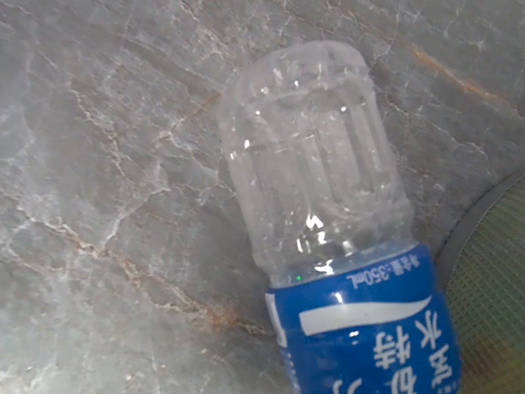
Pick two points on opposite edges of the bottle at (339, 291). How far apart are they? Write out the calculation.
Real span ~ 5.8 cm
Edges: (269, 312), (432, 264)
Span in pixels = sqrt((432 - 269)**2 + (312 - 264)**2) = 170 px
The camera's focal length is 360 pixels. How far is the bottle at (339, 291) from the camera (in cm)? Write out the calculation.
Depth = focal length * real span / span in pixels = 360 * 5.8 / 170 = 12.3 cm
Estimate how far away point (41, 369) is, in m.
0.154
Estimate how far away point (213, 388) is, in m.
0.162
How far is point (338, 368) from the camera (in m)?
0.114
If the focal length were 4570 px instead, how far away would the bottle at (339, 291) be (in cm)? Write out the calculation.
Depth = focal length * real span / span in pixels = 4570 * 5.8 / 170 = 155.9 cm
